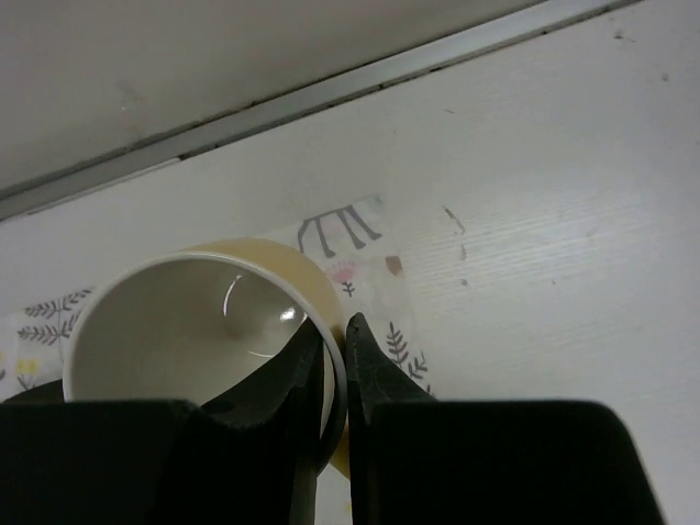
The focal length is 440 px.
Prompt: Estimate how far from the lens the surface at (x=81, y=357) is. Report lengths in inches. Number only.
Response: 5.1

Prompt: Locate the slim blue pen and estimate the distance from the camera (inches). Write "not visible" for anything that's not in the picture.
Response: not visible

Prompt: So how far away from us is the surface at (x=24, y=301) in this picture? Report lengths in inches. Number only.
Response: 16.7

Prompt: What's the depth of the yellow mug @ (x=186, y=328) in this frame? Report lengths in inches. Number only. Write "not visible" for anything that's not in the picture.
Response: 6.7

